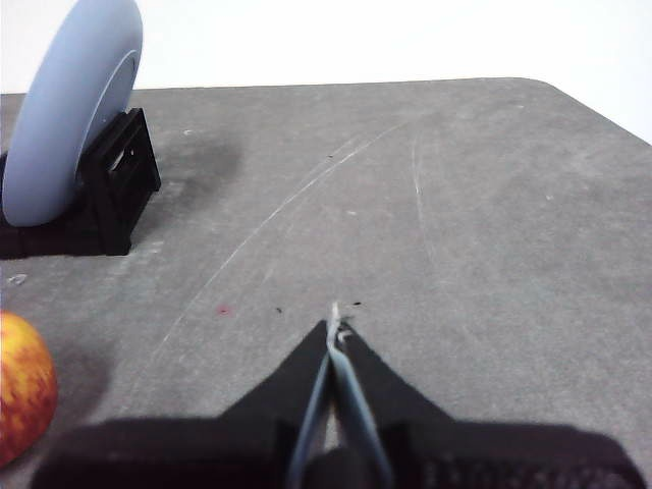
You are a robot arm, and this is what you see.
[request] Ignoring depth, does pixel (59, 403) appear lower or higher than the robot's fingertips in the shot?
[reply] In the shot, pixel (59, 403) appears lower than the robot's fingertips.
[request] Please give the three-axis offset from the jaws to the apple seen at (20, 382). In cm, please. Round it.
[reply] 14 cm left, 6 cm down and 5 cm forward in the hand's frame.
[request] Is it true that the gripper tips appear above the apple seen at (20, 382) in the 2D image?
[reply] Yes.
